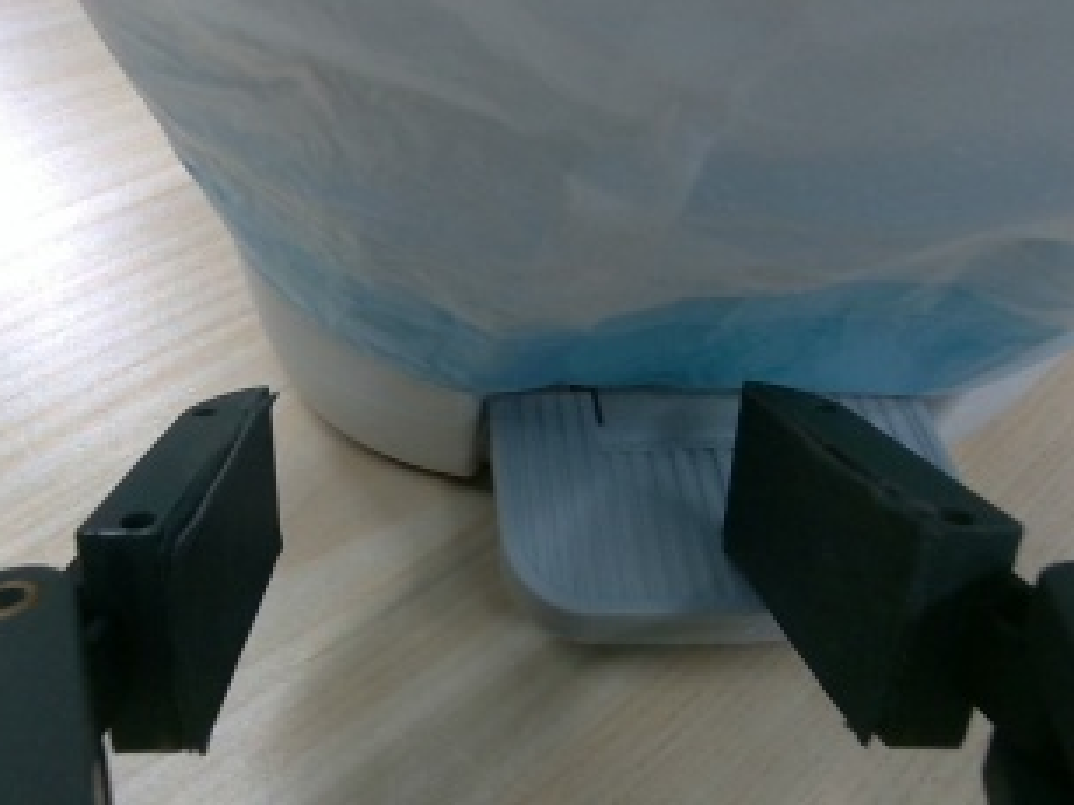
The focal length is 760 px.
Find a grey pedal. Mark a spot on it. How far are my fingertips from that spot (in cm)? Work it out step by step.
Where the fingertips would meet: at (509, 436), depth ≈ 11.4 cm
Grey pedal: at (610, 460), depth ≈ 10.4 cm
Ahead = object depth - fingertip depth = 10.4 - 11.4 = -1.0 cm
Right of the fingertips ≈ 1.3 cm
Down from the fingertips ≈ 0.3 cm
Straight-line distance = √(ahead² + right² + down²) = √((-1.0)² + 1.3² + 0.3²) = 1.7 cm
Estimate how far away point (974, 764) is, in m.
0.10
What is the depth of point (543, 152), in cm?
7.0
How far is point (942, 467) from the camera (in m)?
0.10
